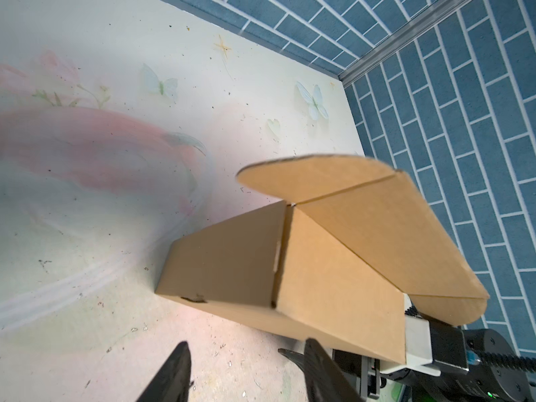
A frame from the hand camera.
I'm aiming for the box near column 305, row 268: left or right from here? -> right
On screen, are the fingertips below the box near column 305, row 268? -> yes
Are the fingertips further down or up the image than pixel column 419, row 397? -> up
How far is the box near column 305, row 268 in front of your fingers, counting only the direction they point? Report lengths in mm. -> 21 millimetres
